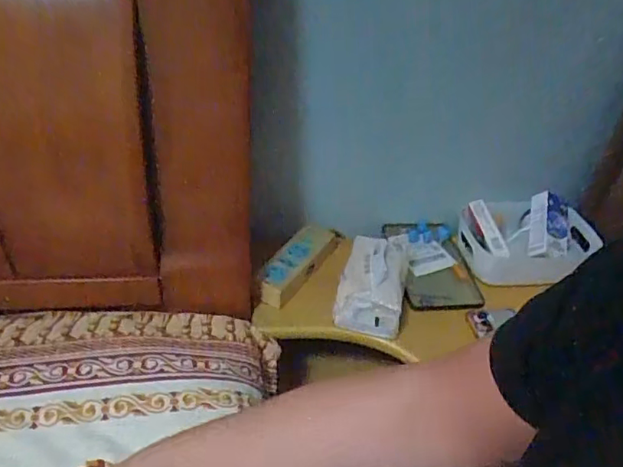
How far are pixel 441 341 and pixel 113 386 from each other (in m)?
0.44

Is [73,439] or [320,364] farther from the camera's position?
[320,364]

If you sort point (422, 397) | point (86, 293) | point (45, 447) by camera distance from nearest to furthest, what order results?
point (422, 397)
point (45, 447)
point (86, 293)

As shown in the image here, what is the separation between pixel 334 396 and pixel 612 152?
73.7 centimetres

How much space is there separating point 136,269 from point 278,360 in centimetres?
22.7

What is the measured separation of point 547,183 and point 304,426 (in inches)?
31.27

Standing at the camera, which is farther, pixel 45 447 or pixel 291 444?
pixel 45 447

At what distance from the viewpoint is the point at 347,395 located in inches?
14.89

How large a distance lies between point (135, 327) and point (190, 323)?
70 mm

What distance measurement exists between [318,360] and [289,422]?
383 mm

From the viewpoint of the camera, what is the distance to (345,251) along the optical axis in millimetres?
904

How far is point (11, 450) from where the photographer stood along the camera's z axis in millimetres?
542

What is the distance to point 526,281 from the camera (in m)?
0.83

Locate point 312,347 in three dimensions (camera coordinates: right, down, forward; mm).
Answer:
(2, 163, 758)

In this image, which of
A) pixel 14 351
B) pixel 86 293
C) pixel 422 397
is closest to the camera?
pixel 422 397

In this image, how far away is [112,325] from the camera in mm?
673

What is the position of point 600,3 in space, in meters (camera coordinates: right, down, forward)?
(0.391, -0.311, 0.720)

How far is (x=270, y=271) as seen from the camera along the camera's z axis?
2.554 ft

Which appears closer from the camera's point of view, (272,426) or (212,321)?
(272,426)

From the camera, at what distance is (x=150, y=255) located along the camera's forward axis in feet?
2.21

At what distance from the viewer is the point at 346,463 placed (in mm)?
366

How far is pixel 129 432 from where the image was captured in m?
0.56

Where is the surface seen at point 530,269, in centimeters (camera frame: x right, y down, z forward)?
(34.1, 5.5, 83.5)
